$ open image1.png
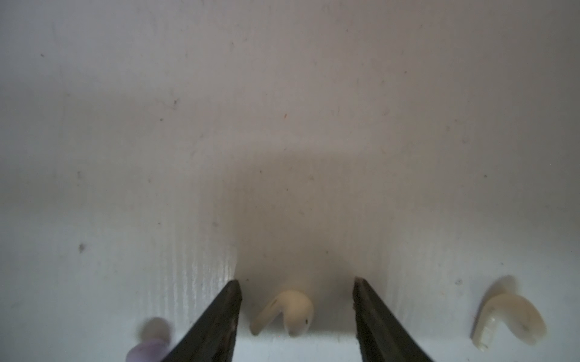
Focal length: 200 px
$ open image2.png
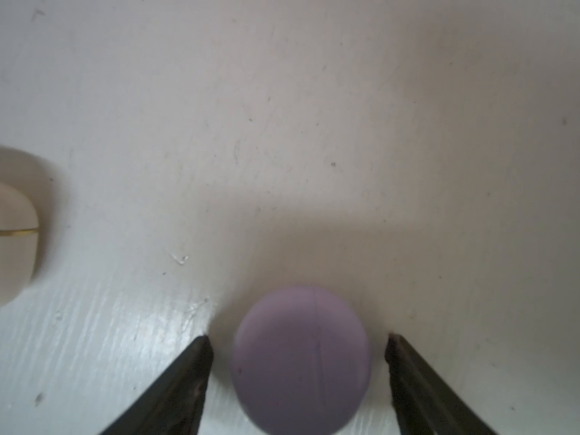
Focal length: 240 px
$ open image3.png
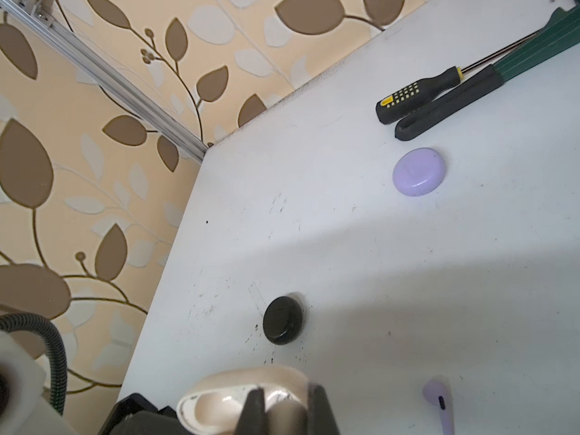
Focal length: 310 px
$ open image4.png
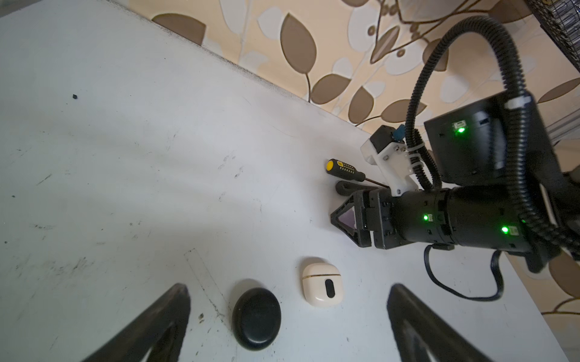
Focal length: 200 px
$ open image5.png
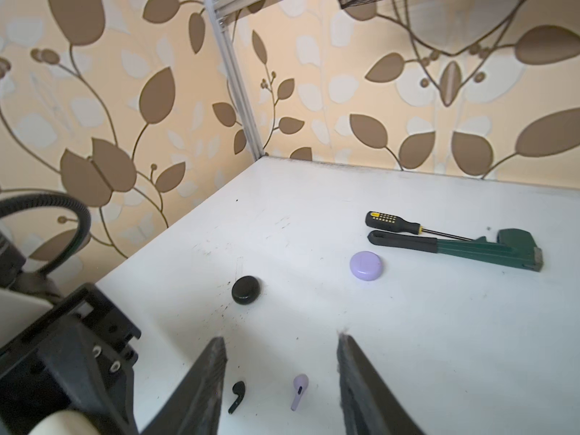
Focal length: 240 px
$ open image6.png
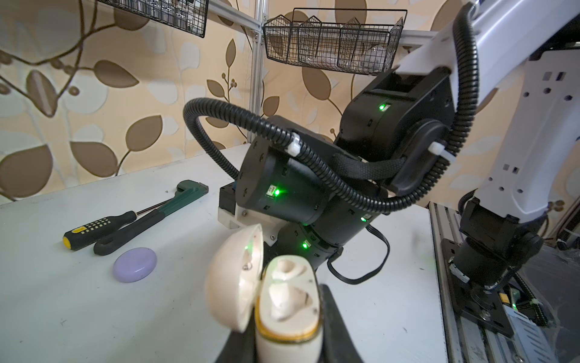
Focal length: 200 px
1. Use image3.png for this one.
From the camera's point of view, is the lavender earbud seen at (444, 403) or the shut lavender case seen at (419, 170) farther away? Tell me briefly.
The farther one is the shut lavender case.
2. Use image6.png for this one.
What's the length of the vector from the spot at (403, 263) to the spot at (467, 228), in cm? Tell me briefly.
Around 11.7 centimeters, point to point.
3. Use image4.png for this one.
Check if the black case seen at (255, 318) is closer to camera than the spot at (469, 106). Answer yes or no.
No
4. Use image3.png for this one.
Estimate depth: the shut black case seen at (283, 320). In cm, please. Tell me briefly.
Roughly 33.0 centimeters.
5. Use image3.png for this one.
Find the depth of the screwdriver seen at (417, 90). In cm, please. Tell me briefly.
That's 35.8 centimeters.
